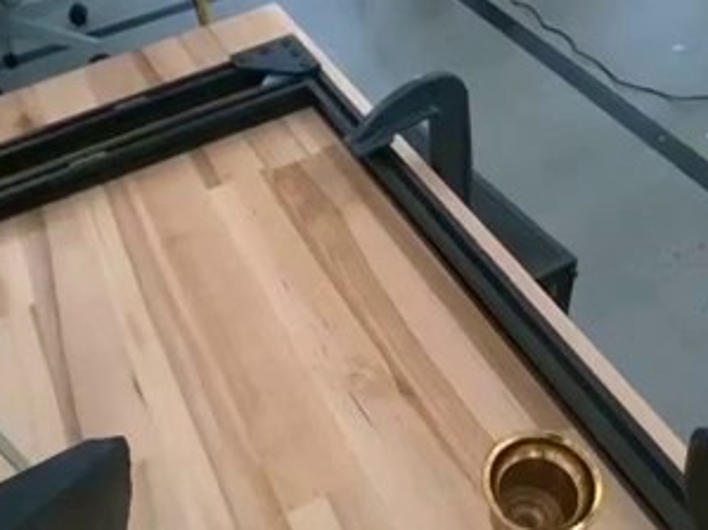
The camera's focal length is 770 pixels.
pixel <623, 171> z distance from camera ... 186.5cm
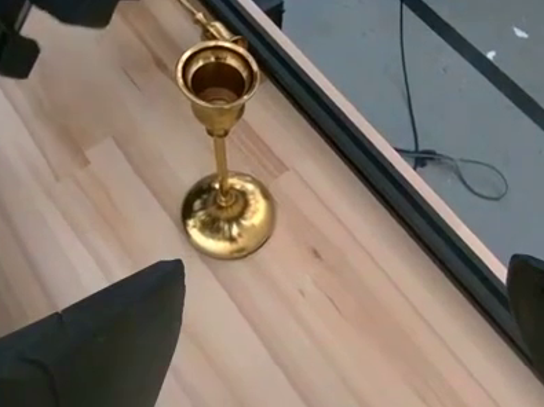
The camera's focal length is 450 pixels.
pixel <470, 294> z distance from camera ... 30.1cm
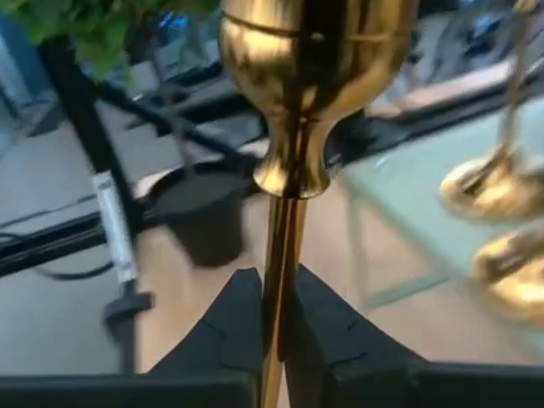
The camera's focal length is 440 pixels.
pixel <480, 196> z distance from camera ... 27.6cm
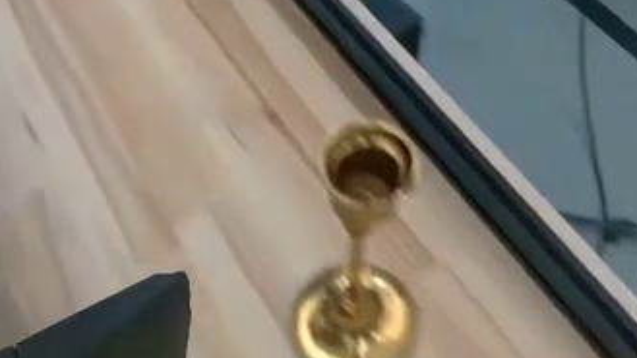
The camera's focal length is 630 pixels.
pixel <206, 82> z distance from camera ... 43.6cm
